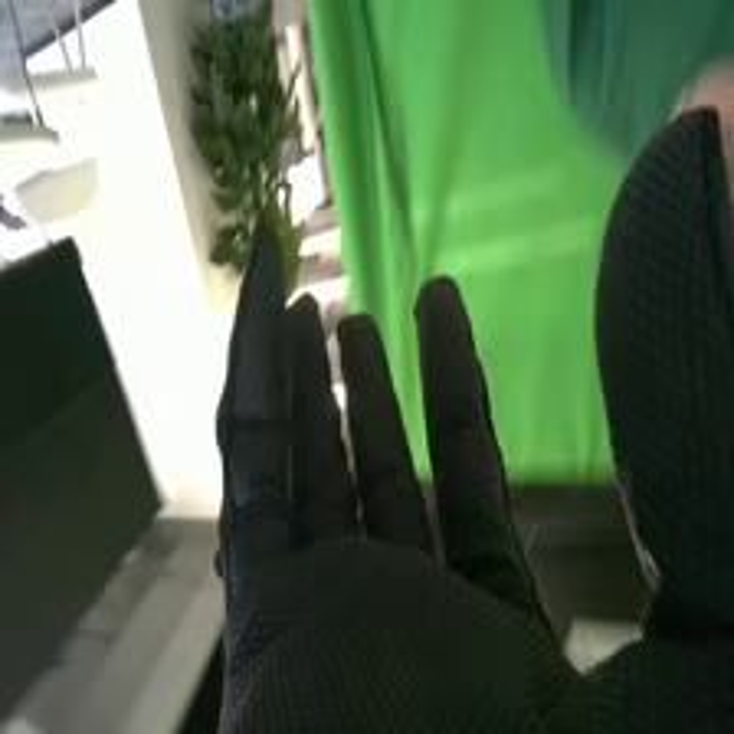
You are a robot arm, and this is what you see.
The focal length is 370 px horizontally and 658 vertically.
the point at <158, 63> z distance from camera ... 2.29 meters.
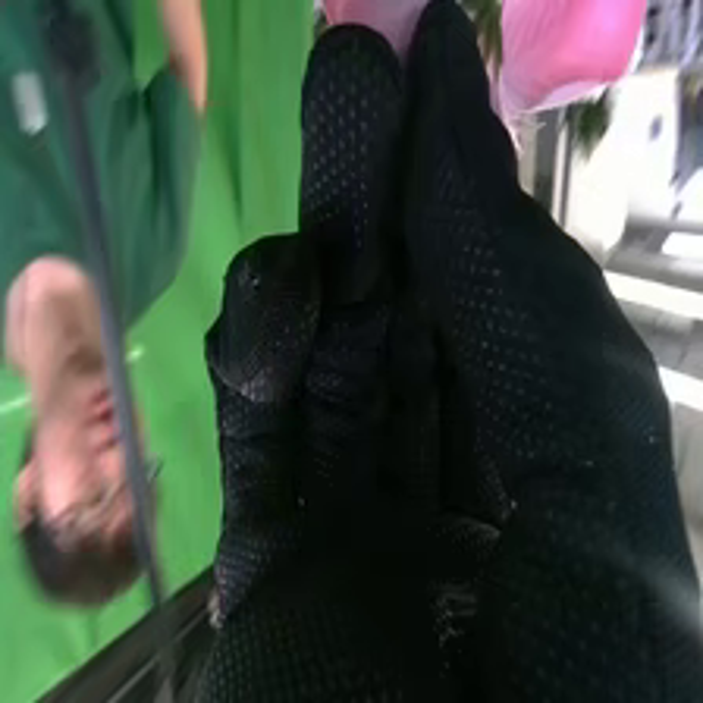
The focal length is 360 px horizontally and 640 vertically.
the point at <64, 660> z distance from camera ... 1.08 meters.
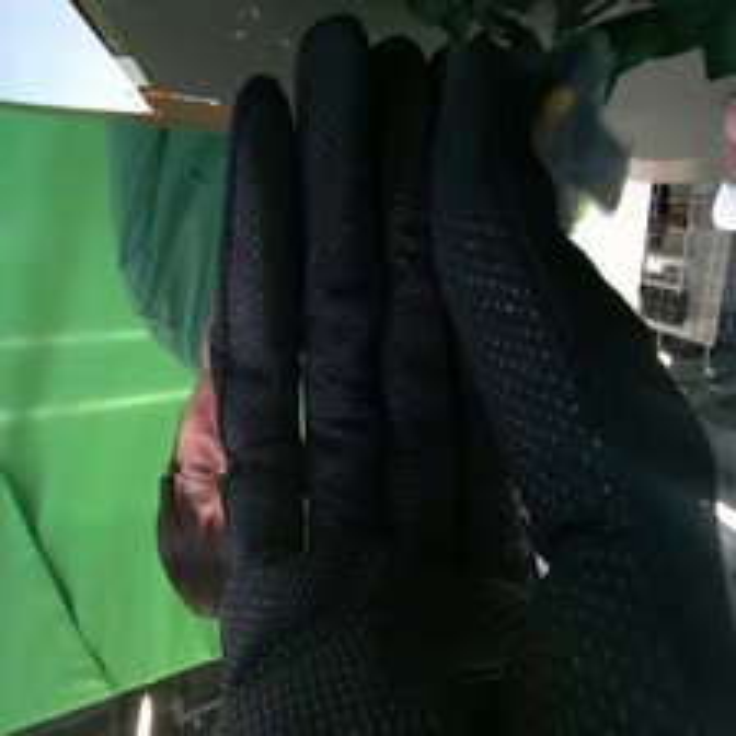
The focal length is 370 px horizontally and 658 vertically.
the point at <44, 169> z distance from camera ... 0.97 meters.
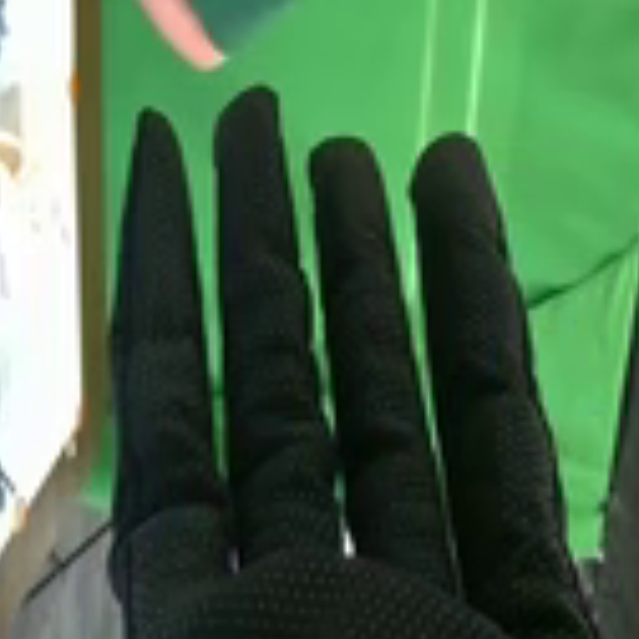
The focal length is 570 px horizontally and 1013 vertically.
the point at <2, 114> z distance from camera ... 0.31 meters.
